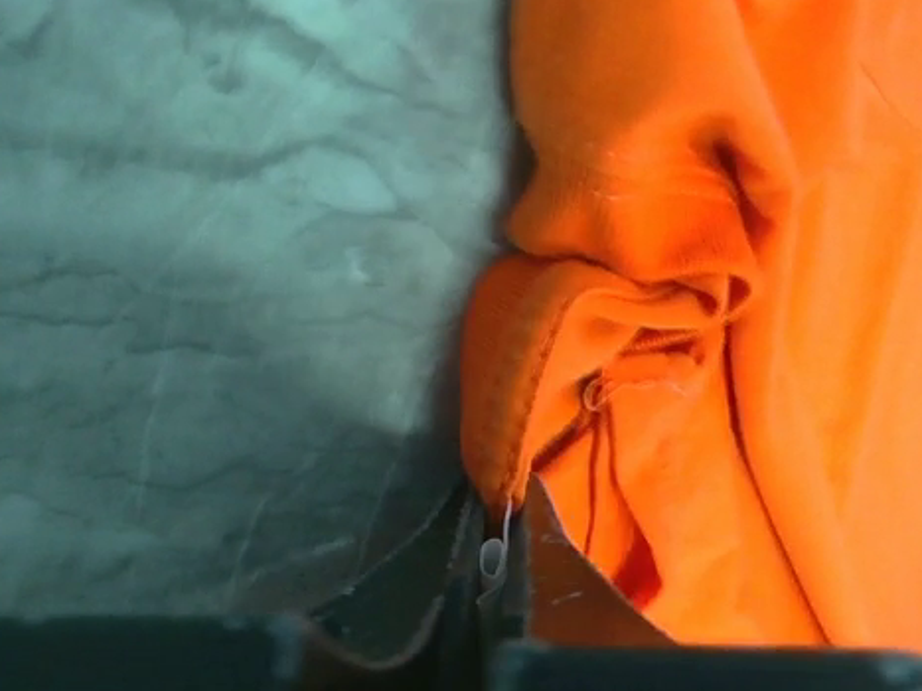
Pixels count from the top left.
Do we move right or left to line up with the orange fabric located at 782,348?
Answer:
Right.
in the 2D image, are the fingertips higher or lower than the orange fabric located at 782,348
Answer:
Lower.
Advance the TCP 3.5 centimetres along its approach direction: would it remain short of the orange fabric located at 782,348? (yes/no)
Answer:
Yes.
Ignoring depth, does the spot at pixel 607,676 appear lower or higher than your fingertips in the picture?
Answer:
Lower.
